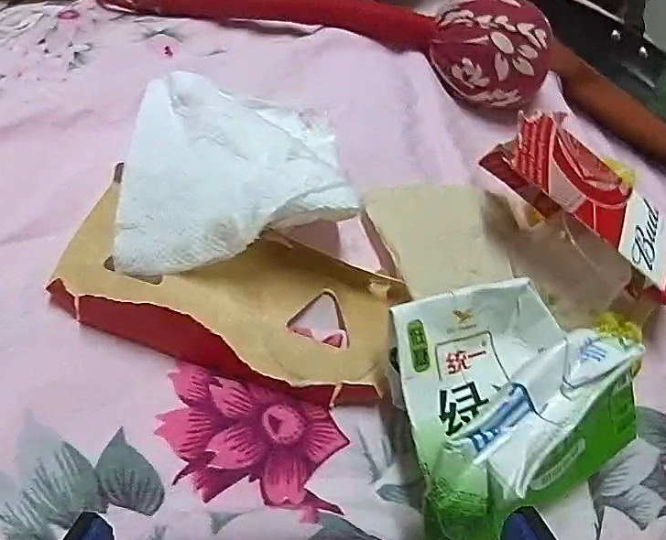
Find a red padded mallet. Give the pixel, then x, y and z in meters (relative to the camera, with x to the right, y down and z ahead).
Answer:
(490, 48), at (0.093, -0.135, 0.309)

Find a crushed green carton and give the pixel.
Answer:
[508, 414]

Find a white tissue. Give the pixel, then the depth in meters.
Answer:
(224, 185), 0.192 meters

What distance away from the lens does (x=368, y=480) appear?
6.38 inches

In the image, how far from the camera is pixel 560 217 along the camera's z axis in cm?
22.2

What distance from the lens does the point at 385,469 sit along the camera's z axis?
16.6cm

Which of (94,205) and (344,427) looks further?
(94,205)

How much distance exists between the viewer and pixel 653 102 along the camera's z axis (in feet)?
1.372

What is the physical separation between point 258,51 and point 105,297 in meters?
0.210

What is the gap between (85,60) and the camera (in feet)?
0.929

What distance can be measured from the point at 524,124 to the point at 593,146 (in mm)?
184

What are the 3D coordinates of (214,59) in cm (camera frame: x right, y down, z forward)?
(-6.6, -12.5, 30.9)

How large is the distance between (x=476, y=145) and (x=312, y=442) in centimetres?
21.4

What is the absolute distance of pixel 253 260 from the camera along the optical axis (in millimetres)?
196

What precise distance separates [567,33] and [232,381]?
1.695 feet

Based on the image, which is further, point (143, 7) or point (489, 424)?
point (143, 7)

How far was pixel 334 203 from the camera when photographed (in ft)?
0.585

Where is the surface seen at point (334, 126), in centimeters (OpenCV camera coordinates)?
(0.1, -7.1, 27.1)

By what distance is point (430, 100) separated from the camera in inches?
12.06

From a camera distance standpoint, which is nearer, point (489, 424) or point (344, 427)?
point (489, 424)
